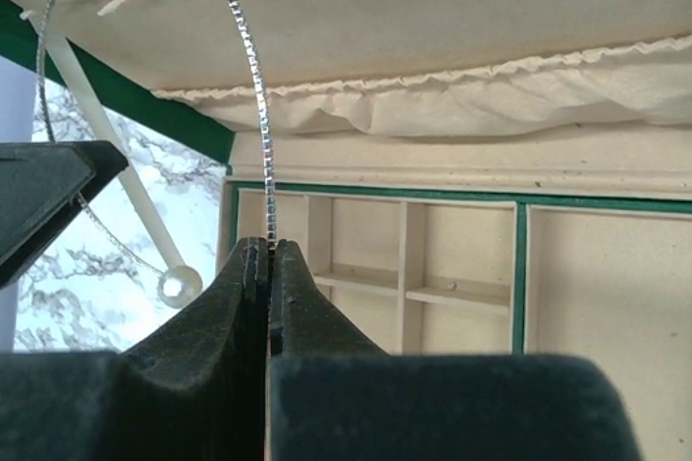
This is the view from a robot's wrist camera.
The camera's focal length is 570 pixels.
1. Is the box near 534,52 offset to the left relative to the end effector?
No
2. Should the robot move its gripper left or right to get away from the lid near 486,1?
left
3. Is the gripper's fingertip position short of the box near 534,52 after moving 1 inch forward?
Yes
